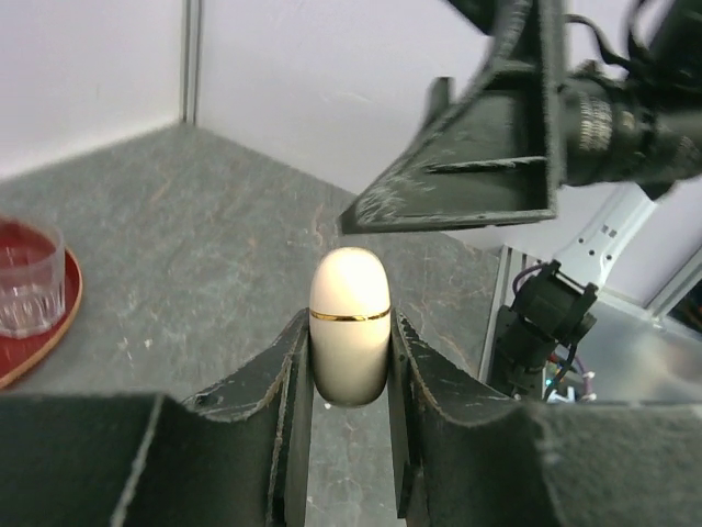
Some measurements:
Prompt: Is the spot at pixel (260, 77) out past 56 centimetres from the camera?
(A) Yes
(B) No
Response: (A)

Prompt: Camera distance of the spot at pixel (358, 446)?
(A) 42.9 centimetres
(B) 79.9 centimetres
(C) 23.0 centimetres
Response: (A)

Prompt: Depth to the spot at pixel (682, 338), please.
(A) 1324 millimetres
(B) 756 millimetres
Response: (B)

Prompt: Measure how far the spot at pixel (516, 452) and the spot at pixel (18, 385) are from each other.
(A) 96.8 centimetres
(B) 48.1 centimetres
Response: (B)

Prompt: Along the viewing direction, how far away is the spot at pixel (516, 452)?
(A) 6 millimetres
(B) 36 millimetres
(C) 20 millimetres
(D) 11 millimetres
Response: (B)

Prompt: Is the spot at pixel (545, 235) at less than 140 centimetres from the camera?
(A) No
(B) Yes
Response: (B)

